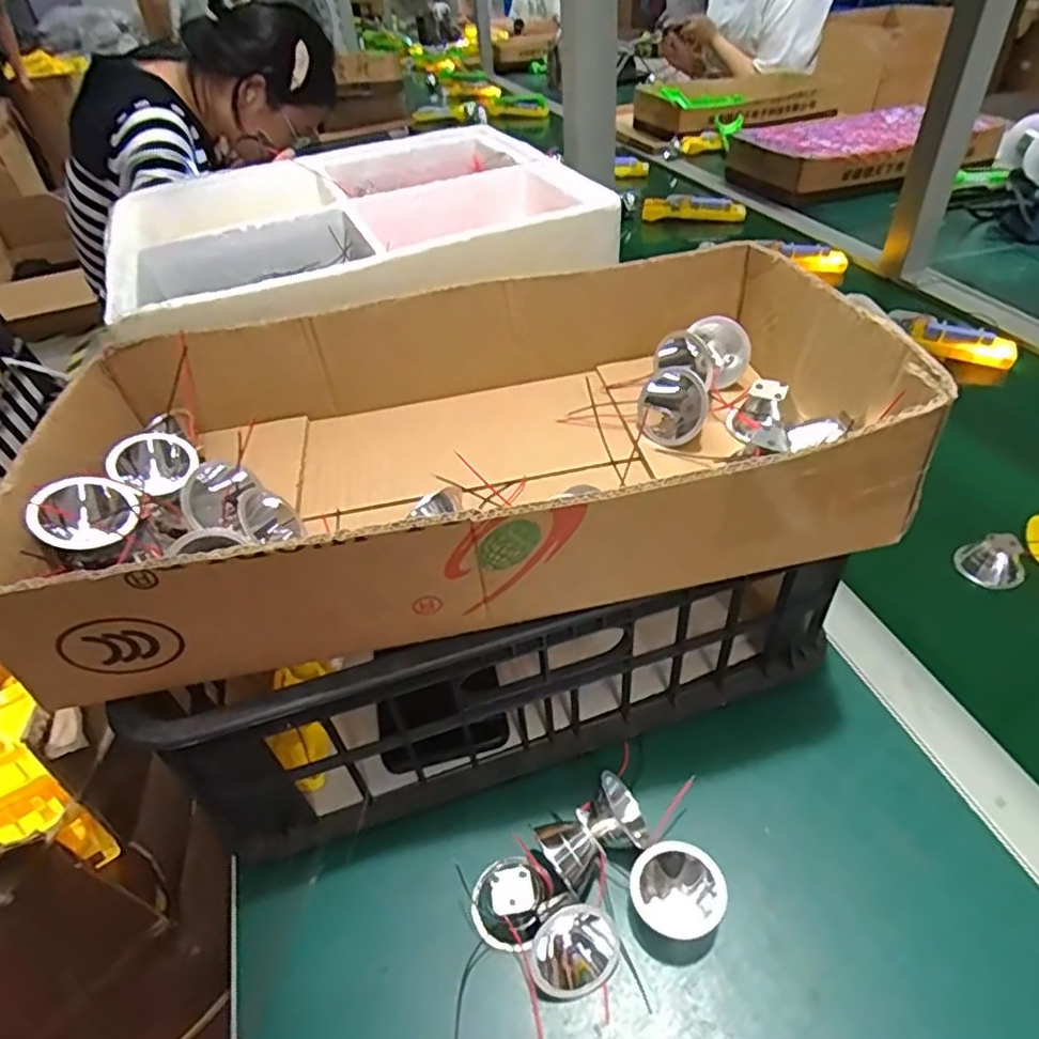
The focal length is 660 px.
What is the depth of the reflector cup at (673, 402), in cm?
39.6
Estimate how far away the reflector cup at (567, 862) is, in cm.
35.0
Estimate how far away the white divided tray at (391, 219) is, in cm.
59.3
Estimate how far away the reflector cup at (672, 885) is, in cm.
33.2
